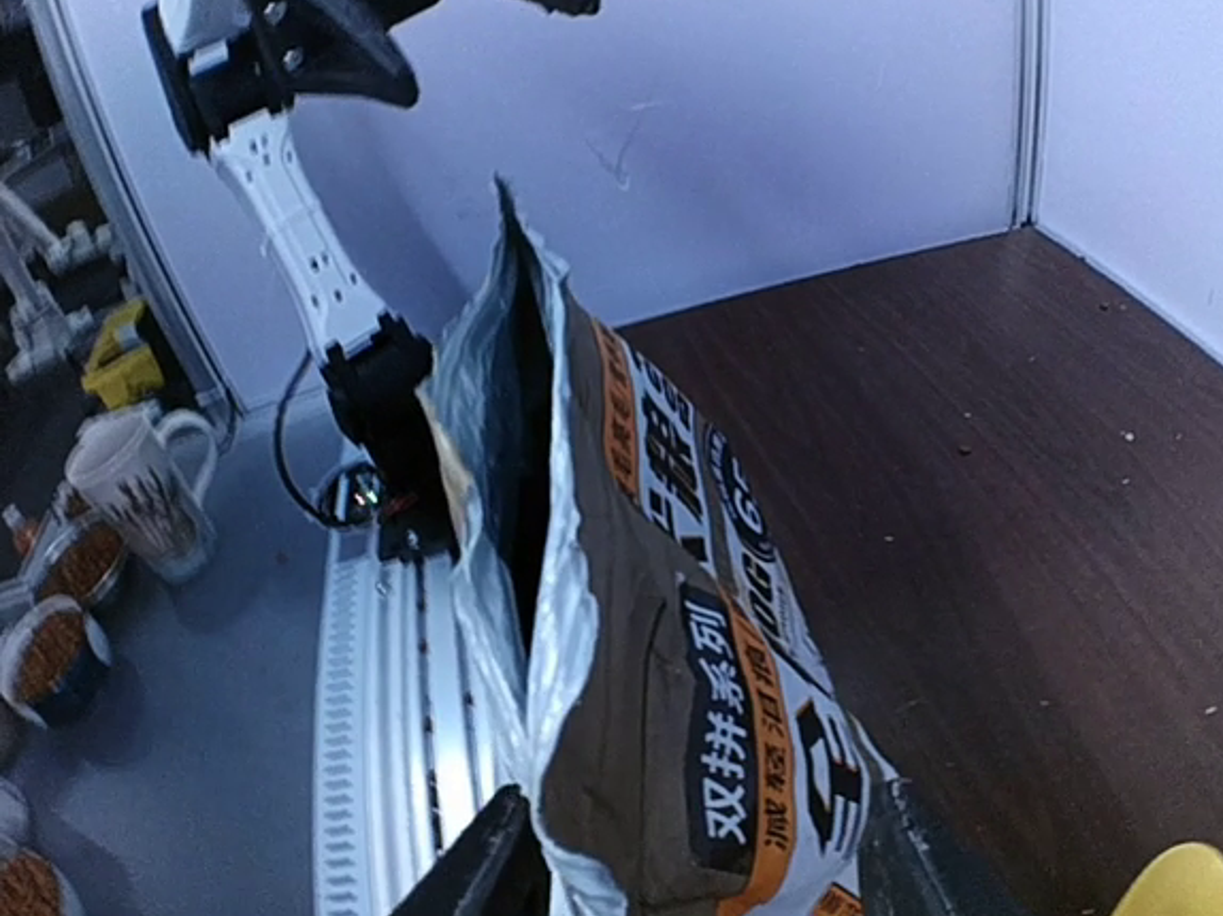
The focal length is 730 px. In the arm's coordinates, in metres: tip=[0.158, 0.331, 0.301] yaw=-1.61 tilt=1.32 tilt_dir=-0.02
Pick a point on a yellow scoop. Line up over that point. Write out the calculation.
Yellow scoop: at (1181, 900)
Where the gripper would land: below the picture
Gap right in the picture ~ 0.196 m
Gap up in the picture ~ 0.010 m
Picture right, in the arm's axes = (cos(yaw), sin(yaw)) = (cos(-1.61), sin(-1.61)) = (-0.039, -0.999)
Picture up, in the arm's axes = (-sin(yaw), cos(yaw)) = (0.999, -0.039)
Move = gap right * picture right + gap up * picture up = 0.196 * (-0.039, -0.999) + 0.010 * (0.999, -0.039) = (0.002, -0.196) m
New position = tip + move = (0.158, 0.331) + (0.002, -0.196) = (0.160, 0.135) m
Length of the move = sqrt(0.002**2 + (-0.196)**2) = 0.196 m
Lined up already (within 0.02 m)? 0.196 >= 0.02, so no
